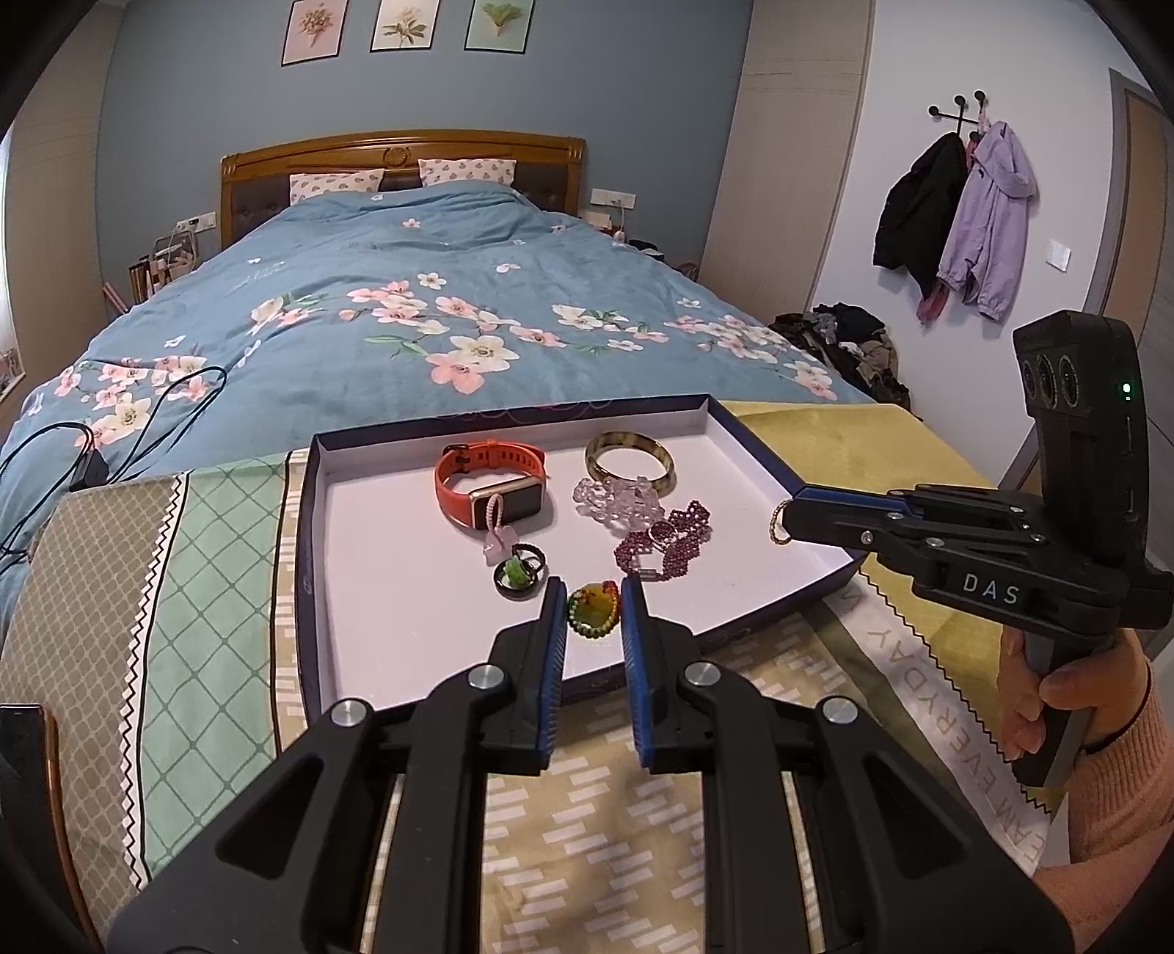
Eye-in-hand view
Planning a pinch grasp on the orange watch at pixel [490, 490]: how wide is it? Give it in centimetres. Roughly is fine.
6 centimetres
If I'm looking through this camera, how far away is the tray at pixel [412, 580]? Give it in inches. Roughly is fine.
8 inches
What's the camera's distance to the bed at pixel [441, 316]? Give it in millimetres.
630 millimetres
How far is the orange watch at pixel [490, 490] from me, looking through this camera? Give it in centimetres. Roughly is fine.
24 centimetres
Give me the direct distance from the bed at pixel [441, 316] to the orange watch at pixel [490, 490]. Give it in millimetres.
496 millimetres
